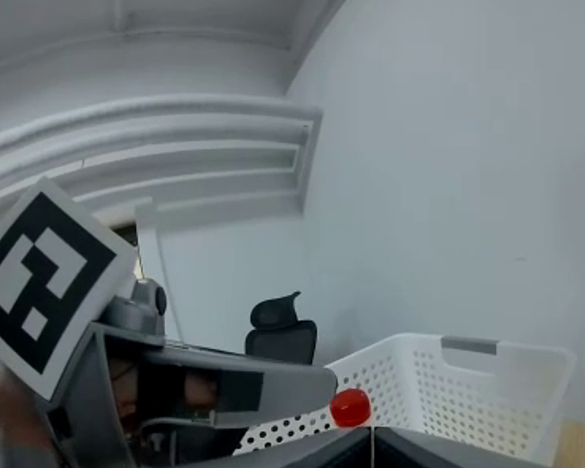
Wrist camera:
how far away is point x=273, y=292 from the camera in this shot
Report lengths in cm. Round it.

149 cm

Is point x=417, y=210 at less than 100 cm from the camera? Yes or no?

yes

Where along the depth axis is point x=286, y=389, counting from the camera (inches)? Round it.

4 in

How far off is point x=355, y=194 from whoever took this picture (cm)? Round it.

113 cm

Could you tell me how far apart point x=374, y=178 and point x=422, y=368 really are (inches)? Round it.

34 in

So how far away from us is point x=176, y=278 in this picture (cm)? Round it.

136 cm

